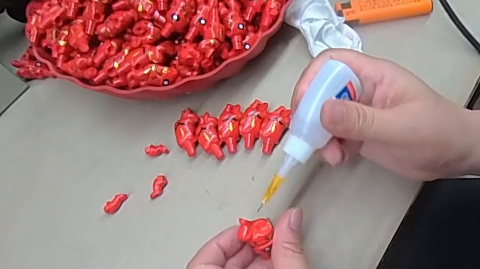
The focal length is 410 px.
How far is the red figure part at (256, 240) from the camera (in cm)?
24.4
